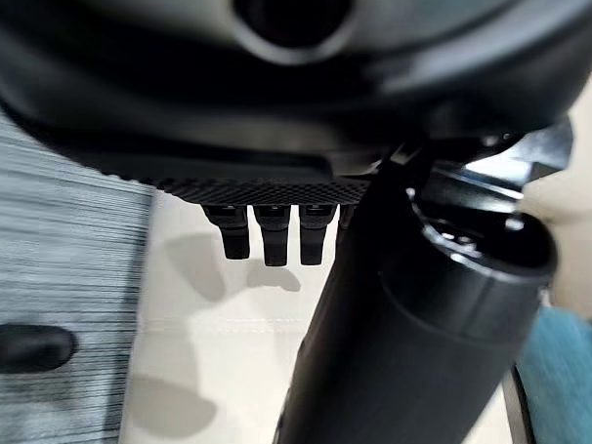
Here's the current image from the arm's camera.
Pixel x=328, y=375 or pixel x=565, y=97, farther from camera? It would be pixel x=328, y=375.
How far does the camera sit from pixel x=557, y=138? Roughly 6.3cm.
How far away does pixel x=295, y=435 sit from the point where this was shot? It's about 8.7cm away.
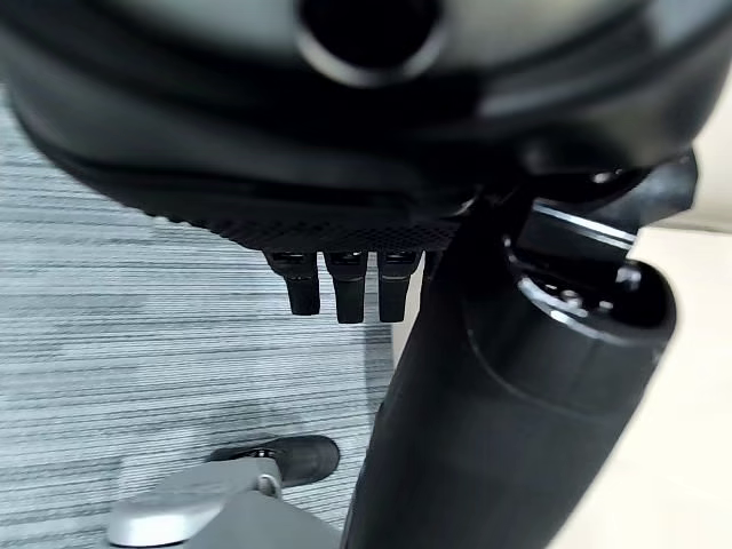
Pixel x=518, y=22 or pixel x=490, y=442, farther from camera? It would be pixel x=490, y=442.
How far does the camera sit from pixel x=427, y=492? Roughly 7.4cm.
How far away does pixel x=79, y=474 sit from the point where this was shot? It's about 50.2cm away.
